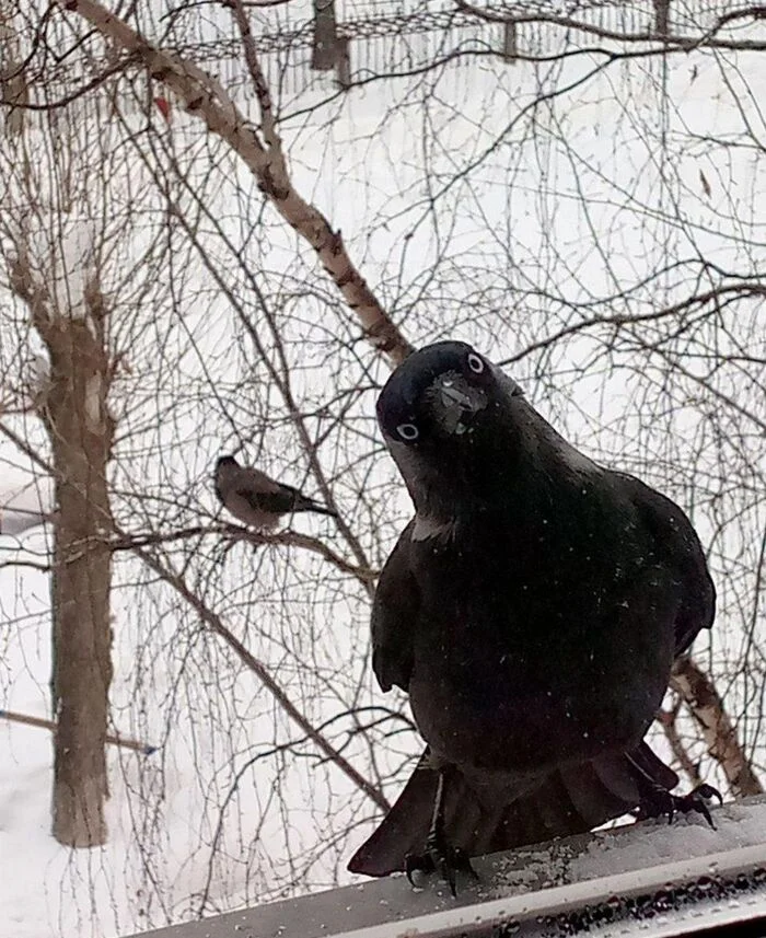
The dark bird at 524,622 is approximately 16 cm in width.
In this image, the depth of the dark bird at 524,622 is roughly 79 cm.
